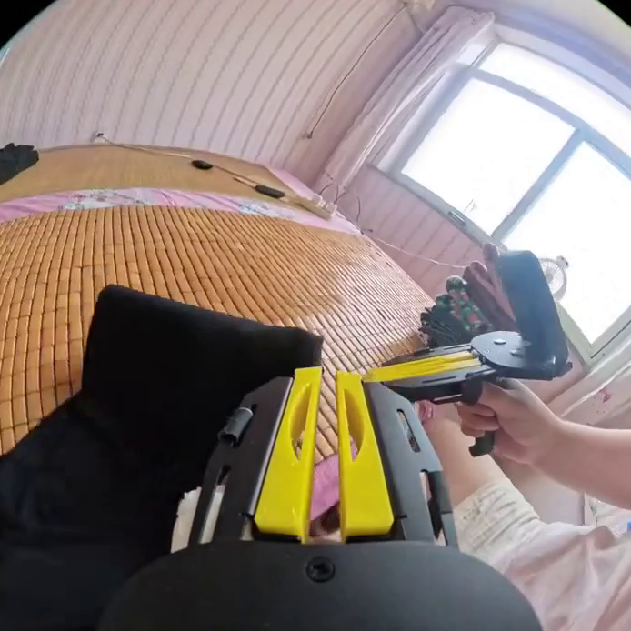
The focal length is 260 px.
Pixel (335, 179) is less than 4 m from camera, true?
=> Yes.
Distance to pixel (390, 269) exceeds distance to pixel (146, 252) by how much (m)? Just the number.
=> 0.64
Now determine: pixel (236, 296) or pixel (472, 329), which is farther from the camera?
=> pixel (472, 329)
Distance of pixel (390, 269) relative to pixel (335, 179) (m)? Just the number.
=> 1.21
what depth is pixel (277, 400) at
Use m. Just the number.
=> 0.10
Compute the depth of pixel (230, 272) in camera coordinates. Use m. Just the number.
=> 0.57
